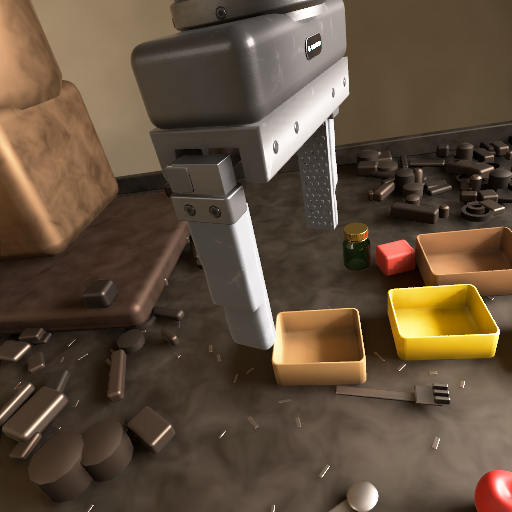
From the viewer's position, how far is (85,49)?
5.076 feet

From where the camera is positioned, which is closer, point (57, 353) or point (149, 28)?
point (57, 353)

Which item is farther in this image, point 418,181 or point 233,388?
point 418,181

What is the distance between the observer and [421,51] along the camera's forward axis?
4.633ft

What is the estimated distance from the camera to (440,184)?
37.79 inches

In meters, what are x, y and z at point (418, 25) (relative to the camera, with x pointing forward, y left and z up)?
(1.368, -0.587, 0.833)

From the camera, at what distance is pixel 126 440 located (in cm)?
50.2

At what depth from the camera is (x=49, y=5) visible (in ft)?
4.832

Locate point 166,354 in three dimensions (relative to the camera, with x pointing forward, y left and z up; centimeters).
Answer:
(66.0, 15.6, -17.2)

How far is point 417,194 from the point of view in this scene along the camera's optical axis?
3.077 feet

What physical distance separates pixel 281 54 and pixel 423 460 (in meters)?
0.475

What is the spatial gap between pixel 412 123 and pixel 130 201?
1168 mm

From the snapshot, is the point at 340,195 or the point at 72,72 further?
the point at 72,72

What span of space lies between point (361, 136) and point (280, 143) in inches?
63.37

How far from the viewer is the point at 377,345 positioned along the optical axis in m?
0.591

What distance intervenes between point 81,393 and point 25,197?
0.454m

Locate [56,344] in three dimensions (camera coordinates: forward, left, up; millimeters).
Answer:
(738, 389, -173)

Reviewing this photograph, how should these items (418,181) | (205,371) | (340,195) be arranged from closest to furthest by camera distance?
1. (205,371)
2. (418,181)
3. (340,195)

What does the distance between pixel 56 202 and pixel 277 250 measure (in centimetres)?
53.1

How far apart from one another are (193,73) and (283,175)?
1147mm

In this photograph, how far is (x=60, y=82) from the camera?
0.931 metres

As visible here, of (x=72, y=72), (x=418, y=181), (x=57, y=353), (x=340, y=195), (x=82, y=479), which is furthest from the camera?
(x=72, y=72)

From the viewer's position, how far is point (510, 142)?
1099mm
